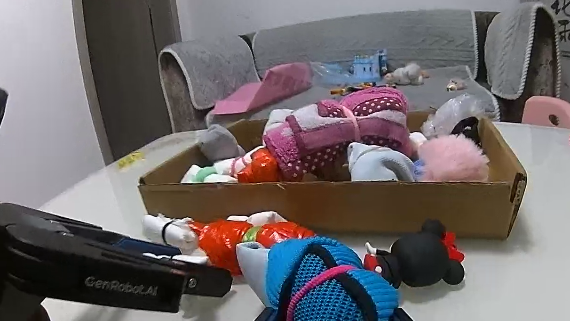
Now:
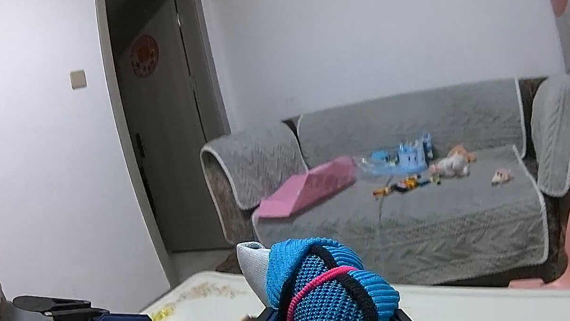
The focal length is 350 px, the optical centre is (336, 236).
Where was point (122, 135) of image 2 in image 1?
[79, 42]
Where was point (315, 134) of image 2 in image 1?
[270, 48]
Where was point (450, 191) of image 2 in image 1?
[406, 94]
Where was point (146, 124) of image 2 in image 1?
[97, 43]
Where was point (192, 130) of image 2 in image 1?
[144, 42]
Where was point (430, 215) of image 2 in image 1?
hidden
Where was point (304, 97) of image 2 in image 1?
[261, 15]
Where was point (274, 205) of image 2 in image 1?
[230, 104]
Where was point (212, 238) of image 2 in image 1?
hidden
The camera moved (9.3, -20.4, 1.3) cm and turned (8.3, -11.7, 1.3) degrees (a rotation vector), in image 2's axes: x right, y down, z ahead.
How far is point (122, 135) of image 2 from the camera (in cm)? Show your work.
Same point in image 1: (79, 42)
Lens distortion: too large to triangulate
Depth ≈ 142.9 cm
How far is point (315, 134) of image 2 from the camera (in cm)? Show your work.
Same point in image 1: (270, 48)
Lens distortion: too large to triangulate
Depth ≈ 180.6 cm
